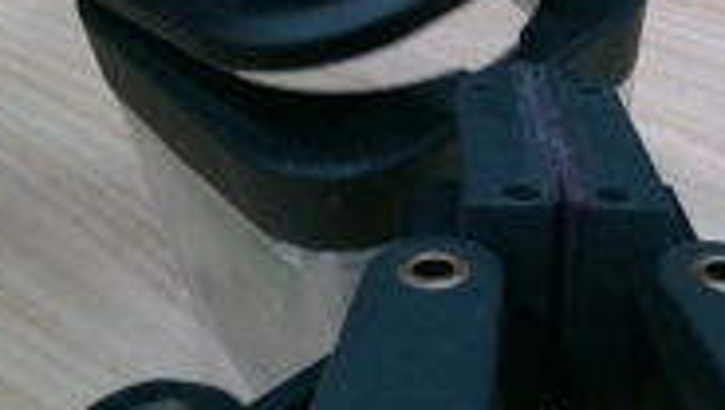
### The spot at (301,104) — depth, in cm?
12.4

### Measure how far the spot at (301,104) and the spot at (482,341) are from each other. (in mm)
66

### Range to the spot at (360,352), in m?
0.065

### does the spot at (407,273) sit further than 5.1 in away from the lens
No

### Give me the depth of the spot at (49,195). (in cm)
22.5

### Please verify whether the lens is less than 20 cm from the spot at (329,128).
Yes

